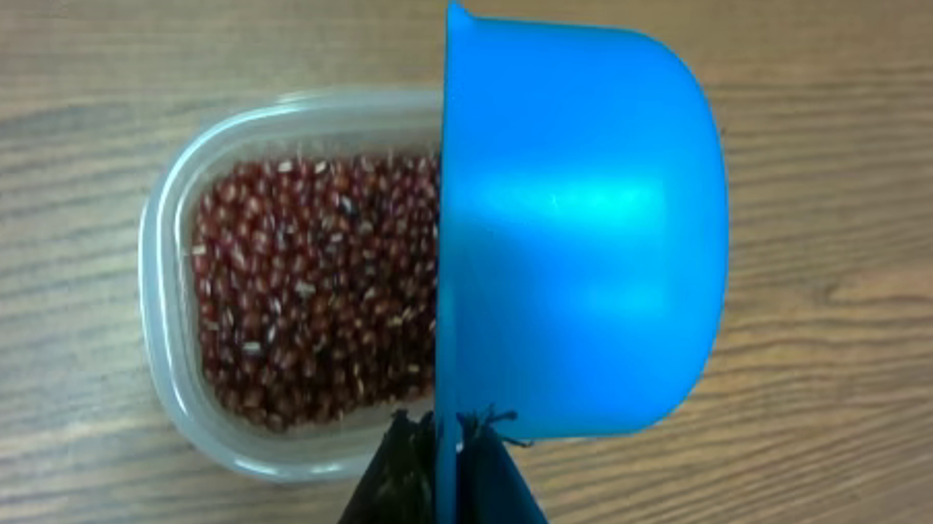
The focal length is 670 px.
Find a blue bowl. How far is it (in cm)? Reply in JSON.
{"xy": [581, 287], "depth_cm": 9.5}
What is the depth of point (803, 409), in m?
0.340
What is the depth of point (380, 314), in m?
0.240
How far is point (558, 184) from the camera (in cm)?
9.3
